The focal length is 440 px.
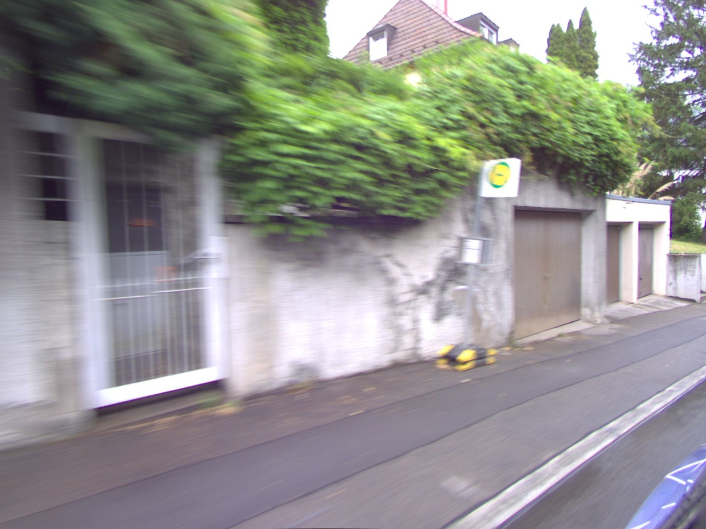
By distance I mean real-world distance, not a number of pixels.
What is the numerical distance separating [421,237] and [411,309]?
913 millimetres

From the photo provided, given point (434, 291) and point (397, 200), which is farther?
point (434, 291)

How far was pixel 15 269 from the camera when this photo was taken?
2.80 meters

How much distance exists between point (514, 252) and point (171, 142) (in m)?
6.25

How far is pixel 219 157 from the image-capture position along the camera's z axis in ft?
12.8

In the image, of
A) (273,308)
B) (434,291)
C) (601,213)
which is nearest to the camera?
(273,308)

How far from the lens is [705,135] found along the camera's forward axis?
25.6 m

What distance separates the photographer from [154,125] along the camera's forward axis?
116 inches

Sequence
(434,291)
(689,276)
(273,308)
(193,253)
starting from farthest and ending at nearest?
(689,276) > (434,291) > (273,308) > (193,253)

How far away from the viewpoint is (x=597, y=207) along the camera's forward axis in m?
9.68

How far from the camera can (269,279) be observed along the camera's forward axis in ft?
13.9

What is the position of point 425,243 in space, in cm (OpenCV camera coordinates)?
(95, -27, 584)

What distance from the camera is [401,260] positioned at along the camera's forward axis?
5.50 m

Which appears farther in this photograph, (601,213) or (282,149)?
(601,213)

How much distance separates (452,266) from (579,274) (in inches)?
193

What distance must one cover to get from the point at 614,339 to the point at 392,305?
516 cm

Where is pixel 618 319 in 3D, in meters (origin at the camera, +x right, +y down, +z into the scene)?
(6.02, 1.20, 10.35)

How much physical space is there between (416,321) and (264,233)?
2451mm

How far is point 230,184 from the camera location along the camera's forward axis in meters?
4.02

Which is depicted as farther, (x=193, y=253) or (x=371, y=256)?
(x=371, y=256)

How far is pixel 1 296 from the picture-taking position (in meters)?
2.75

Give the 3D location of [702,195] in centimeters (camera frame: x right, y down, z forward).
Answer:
(1904, -364, 2502)

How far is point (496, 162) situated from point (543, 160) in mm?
2802
